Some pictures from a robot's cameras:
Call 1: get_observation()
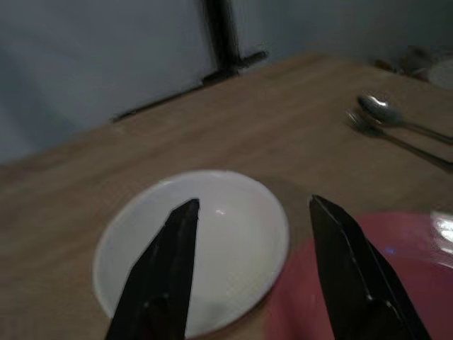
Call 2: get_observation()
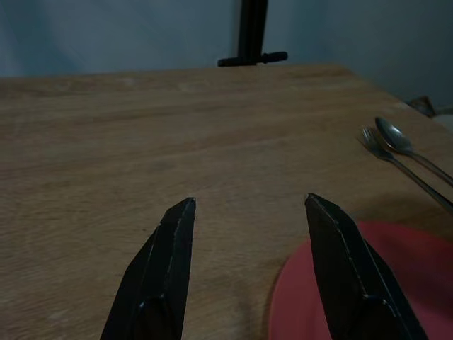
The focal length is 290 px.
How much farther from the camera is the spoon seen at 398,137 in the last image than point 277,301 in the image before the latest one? 16.6cm.
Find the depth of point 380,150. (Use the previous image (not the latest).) 33.2cm.
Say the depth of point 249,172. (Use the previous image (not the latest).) 34.3cm.
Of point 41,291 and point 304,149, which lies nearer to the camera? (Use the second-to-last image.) Point 41,291.
